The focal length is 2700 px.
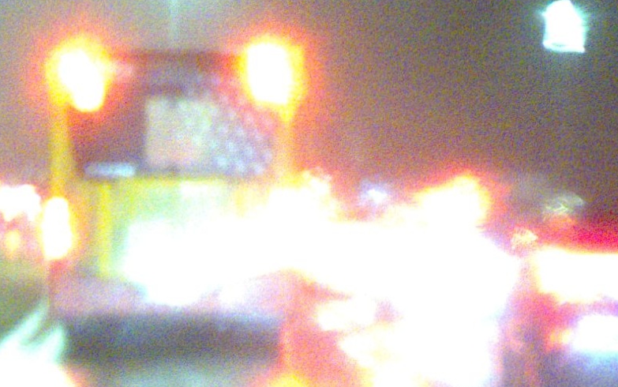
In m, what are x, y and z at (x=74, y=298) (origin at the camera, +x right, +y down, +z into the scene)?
(-2.34, 1.04, 26.97)

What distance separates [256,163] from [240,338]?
176 cm

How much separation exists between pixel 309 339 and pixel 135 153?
12.4 feet

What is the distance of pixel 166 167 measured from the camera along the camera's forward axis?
27031 millimetres

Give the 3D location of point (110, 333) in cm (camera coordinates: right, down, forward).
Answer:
(-199, 139, 2696)

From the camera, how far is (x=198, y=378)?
27026mm

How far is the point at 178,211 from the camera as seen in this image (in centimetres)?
2703

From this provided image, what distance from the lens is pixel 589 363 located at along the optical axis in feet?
68.4

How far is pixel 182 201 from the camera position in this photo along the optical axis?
2700cm

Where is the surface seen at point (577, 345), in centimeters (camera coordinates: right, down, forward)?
(206, 116, 2079)

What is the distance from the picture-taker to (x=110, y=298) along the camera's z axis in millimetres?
27027

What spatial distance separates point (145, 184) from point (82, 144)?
2.43ft

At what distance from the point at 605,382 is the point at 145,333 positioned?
24.0ft

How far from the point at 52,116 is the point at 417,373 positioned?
560cm

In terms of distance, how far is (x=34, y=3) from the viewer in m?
33.3

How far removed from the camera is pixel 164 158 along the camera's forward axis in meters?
27.0

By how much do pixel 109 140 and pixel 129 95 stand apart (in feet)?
1.60

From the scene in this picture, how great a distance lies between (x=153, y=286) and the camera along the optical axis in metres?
27.0

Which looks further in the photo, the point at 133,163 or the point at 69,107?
the point at 69,107
